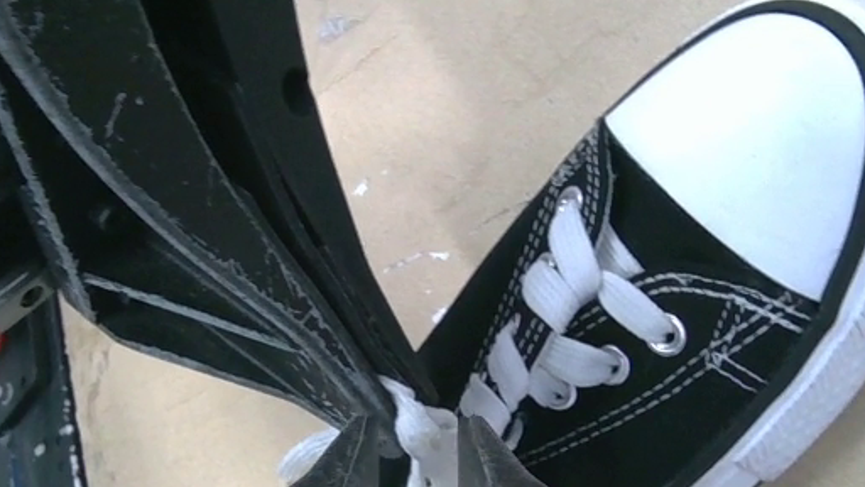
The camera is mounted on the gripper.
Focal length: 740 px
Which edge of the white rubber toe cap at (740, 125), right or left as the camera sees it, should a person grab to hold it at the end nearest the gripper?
left

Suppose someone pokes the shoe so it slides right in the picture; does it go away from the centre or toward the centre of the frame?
away from the centre

